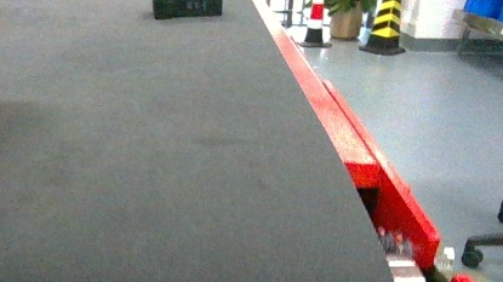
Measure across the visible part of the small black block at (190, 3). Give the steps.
Physical size ≈ 14.1 cm
Edges: (152, 6), (223, 1)
Size in pixels = √((223 − 152)² + (6 − 1)²) = 71 px
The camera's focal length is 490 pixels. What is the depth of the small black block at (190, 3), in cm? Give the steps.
Depth = focal length × physical size / size in pixels = 490 × 14.1 / 71 = 97.3 cm
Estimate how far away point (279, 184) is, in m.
0.359
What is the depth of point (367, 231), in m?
0.309
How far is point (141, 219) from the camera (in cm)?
31.8
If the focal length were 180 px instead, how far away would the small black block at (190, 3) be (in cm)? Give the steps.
Depth = focal length × physical size / size in pixels = 180 × 14.1 / 71 = 35.7 cm
